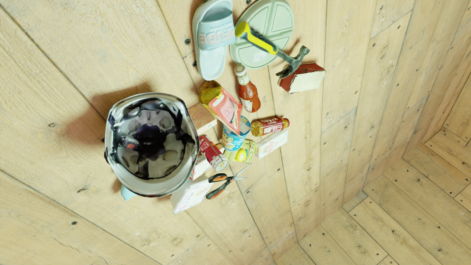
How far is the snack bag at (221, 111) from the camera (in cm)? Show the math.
Endpoints: (200, 87), (240, 123)
Physical size ≈ 16.4 cm
Size in the image = √((240 - 200)² + (123 - 87)²) = 54 px
Focal length ≈ 340 px
Distance from the camera = focal length · physical size / size in the image = 340 · 16.4 / 54 = 103.3 cm
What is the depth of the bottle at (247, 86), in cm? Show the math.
Endpoints: (239, 64), (253, 112)
Physical size ≈ 15.7 cm
Size in the image = √((253 - 239)² + (112 - 64)²) = 50 px
Distance from the camera = focal length · physical size / size in the image = 340 · 15.7 / 50 = 106.8 cm
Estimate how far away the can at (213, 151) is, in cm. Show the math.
Endpoints: (199, 136), (224, 169)
Physical size ≈ 13.7 cm
Size in the image = √((224 - 199)² + (169 - 136)²) = 41 px
Distance from the camera = focal length · physical size / size in the image = 340 · 13.7 / 41 = 113.6 cm
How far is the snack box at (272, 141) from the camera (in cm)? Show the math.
Endpoints: (256, 152), (287, 132)
Physical size ≈ 15.8 cm
Size in the image = √((287 - 256)² + (152 - 132)²) = 37 px
Distance from the camera = focal length · physical size / size in the image = 340 · 15.8 / 37 = 145.2 cm
